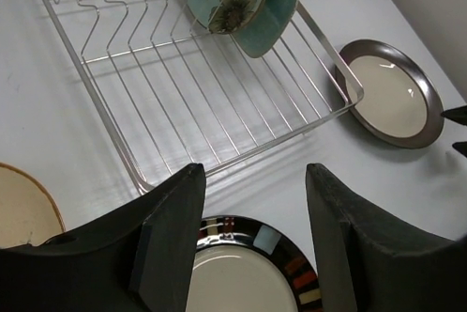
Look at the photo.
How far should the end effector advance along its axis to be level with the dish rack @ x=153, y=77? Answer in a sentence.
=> Measured along the approach axis, the fingertips are short of the dish rack @ x=153, y=77 by 11.3 inches.
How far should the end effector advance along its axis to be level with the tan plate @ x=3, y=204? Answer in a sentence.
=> Measured along the approach axis, the fingertips are short of the tan plate @ x=3, y=204 by 3.4 inches.
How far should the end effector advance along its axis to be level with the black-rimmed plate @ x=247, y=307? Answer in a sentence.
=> Measured along the approach axis, the fingertips are short of the black-rimmed plate @ x=247, y=307 by 0.7 inches.
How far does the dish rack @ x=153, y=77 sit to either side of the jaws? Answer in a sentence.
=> To line the gripper up with the dish rack @ x=153, y=77, it needs to move 5.9 inches to the left.
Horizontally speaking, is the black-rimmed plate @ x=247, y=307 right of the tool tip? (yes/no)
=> No
